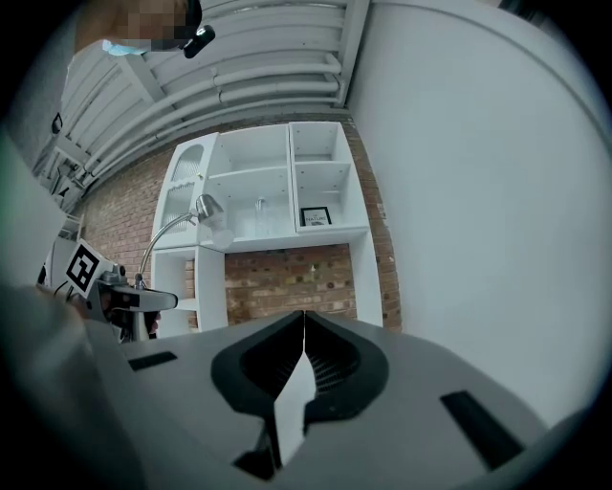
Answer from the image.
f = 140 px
From the lens, the spot at (338, 141) is about 69.6 cm away.
From the lens, the spot at (385, 314) is about 76.3 cm away.
From the lens, the spot at (382, 317) is about 75.9 cm away.
From the lens, the spot at (368, 144) is about 94.9 cm away.
From the lens, the spot at (356, 211) is about 61.3 cm away.
From the lens, the spot at (330, 189) is about 79.9 cm away.
